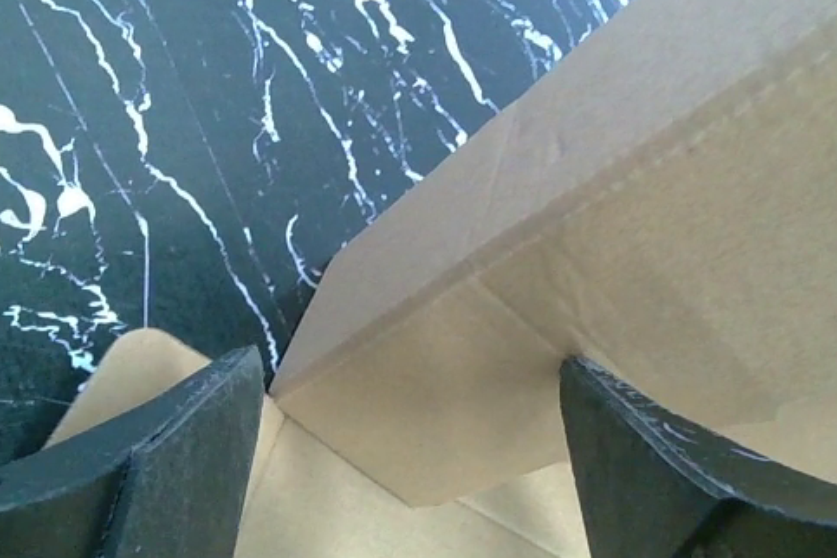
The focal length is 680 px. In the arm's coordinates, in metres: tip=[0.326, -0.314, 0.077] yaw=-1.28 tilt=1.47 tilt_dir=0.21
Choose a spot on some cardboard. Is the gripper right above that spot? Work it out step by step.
Cardboard: at (721, 208)
Where the gripper would land: (274, 454)
Offset right in the picture ≈ 0.013 m
Offset up in the picture ≈ 0.009 m
Picture right, in the arm's axes = (cos(yaw), sin(yaw)) = (cos(-1.28), sin(-1.28)) = (0.287, -0.958)
Picture up, in the arm's axes = (-sin(yaw), cos(yaw)) = (0.958, 0.287)
Move = offset right × picture right + offset up × picture up = 0.013 × (0.287, -0.958) + 0.009 × (0.958, 0.287) = (0.012, -0.010) m
New position = tip + move = (0.326, -0.314) + (0.012, -0.010) = (0.338, -0.324) m
Distance to move = √(0.012² + (-0.010)²) = 0.016 m
Lined up (within 0.02 m)? 0.016 < 0.02, so yes
